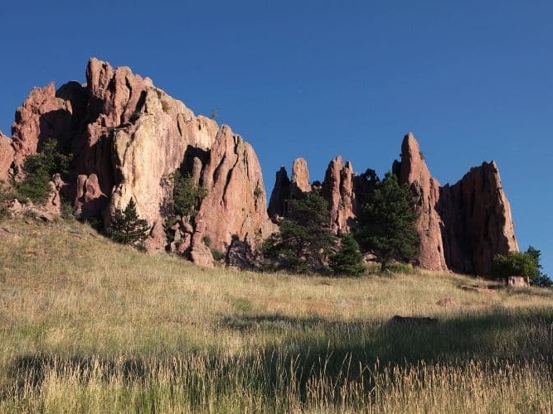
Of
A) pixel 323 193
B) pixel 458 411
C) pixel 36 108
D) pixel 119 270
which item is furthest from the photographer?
pixel 323 193

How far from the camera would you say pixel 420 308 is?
61.8 ft

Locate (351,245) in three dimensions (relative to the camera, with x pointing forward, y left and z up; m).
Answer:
(41.89, -6.99, -3.58)

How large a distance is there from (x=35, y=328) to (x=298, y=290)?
15068 millimetres

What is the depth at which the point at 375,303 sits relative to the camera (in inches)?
821

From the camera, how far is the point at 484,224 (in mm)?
67083

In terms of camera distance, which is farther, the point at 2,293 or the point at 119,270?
the point at 119,270

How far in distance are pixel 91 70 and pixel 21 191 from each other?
842 inches

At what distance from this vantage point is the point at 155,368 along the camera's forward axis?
662 cm

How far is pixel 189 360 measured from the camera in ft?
25.7

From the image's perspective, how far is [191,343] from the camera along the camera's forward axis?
402 inches

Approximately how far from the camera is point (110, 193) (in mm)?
47641

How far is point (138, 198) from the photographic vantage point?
48023 millimetres

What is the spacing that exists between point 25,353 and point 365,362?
22.0ft

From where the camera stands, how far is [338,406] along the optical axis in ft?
17.7

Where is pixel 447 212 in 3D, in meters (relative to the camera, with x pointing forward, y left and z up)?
(72.45, -27.36, -0.87)

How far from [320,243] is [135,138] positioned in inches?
905

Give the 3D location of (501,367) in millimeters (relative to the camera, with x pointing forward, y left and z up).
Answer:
(6864, -3409, -2434)

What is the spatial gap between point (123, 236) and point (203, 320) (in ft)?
96.8

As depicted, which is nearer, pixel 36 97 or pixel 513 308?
pixel 513 308

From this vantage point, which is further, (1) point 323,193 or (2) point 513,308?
(1) point 323,193

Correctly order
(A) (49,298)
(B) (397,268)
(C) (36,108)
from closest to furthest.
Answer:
(A) (49,298), (B) (397,268), (C) (36,108)

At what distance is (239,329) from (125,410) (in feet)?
22.6
